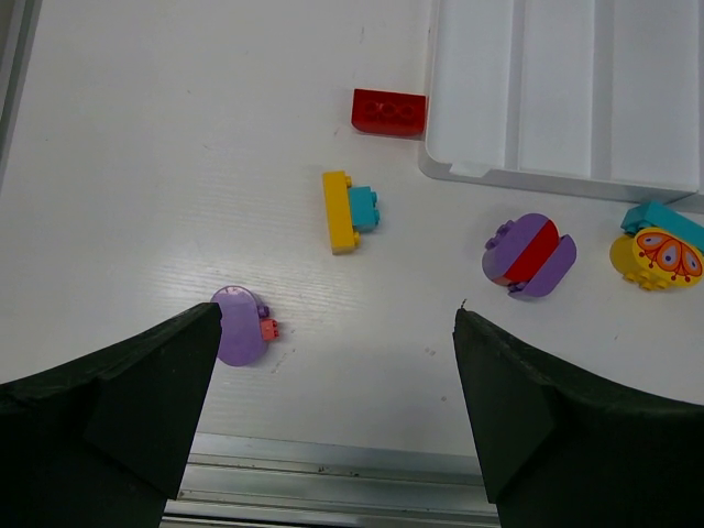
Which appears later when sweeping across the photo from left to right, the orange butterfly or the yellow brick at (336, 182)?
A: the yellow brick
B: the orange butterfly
B
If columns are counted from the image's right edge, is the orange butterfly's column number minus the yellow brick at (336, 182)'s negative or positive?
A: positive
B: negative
B
